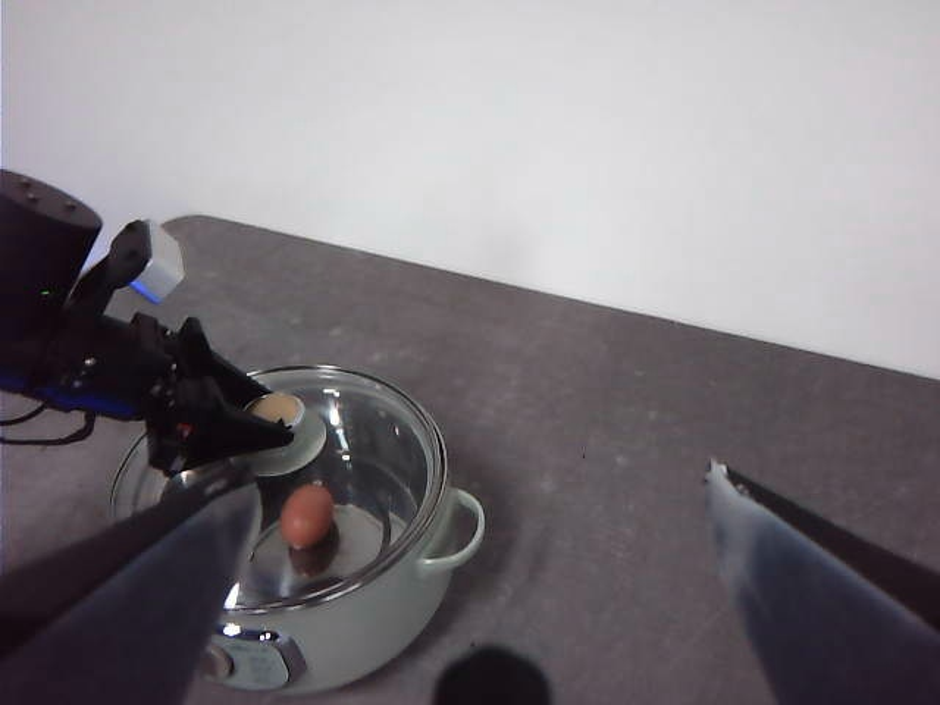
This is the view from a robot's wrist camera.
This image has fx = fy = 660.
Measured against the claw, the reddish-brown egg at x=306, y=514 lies left.
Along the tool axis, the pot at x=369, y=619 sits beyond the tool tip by 248 mm.
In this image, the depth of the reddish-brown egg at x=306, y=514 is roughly 540 mm.
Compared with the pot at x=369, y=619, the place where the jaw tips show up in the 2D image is higher.
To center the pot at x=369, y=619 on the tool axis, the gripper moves 77 mm left and 269 mm down.
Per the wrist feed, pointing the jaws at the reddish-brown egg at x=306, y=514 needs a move down.
